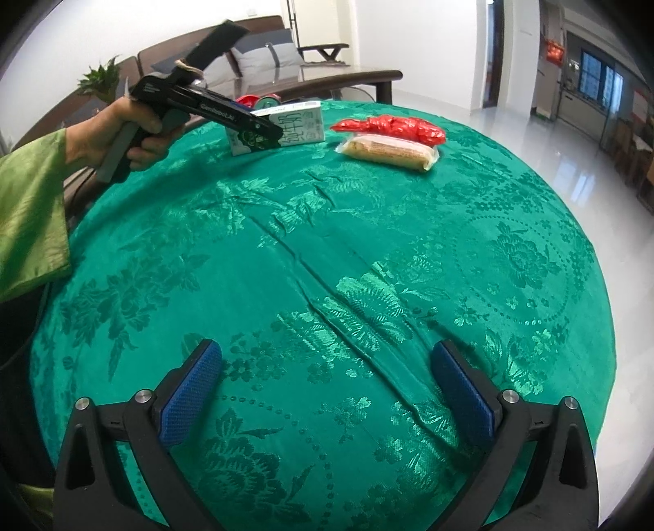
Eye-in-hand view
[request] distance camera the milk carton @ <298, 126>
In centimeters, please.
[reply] It's roughly 25.6 cm from the lens.
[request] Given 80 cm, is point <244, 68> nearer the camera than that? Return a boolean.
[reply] False
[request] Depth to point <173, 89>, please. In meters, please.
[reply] Its depth is about 0.151 m.
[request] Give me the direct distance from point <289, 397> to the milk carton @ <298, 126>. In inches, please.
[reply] Roughly 10.7 in in a straight line.
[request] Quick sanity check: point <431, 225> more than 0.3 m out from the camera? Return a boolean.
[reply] False
